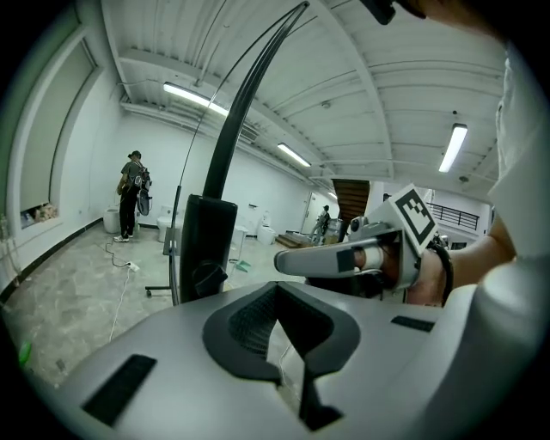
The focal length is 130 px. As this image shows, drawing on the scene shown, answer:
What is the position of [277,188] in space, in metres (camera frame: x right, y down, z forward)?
(0.045, -1.103, 4.514)

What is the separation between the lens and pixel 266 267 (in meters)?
2.55

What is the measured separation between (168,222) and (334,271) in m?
2.89

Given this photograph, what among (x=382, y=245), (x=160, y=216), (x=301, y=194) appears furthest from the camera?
(x=301, y=194)

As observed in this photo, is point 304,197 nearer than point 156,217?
No

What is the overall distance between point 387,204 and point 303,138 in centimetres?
318.5

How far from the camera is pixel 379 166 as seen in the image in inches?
106.22

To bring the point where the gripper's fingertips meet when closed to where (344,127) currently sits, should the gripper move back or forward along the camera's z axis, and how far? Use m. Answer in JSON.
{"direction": "forward", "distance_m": 1.839}

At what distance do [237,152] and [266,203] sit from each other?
1.86 metres

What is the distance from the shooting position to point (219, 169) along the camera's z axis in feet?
0.36

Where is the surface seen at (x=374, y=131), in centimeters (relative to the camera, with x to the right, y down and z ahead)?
(173.7, -157.0, 169.7)

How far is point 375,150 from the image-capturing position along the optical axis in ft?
7.25

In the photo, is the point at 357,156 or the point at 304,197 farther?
the point at 304,197

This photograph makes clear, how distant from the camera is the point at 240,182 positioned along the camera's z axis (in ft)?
11.97

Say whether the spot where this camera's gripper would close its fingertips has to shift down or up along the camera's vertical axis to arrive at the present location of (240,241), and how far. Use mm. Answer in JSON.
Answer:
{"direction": "down", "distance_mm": 516}

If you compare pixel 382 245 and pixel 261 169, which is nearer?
pixel 382 245

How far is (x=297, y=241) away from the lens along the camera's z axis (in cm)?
471.5

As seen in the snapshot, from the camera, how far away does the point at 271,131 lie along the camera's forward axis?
274.1 cm

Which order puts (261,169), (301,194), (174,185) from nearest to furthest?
(174,185) → (261,169) → (301,194)

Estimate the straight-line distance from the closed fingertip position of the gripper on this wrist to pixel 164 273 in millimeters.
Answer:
2044

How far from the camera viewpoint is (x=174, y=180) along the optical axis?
2.59 meters

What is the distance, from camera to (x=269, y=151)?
3.96 m

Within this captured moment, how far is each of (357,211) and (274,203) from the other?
10.501 ft

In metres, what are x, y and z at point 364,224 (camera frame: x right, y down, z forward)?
(0.119, 0.007, 0.154)

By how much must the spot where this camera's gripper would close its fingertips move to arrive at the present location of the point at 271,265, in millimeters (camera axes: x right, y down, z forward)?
(-111, 934, 2609)

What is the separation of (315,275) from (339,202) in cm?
553.3

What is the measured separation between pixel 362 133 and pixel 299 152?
1.92 metres
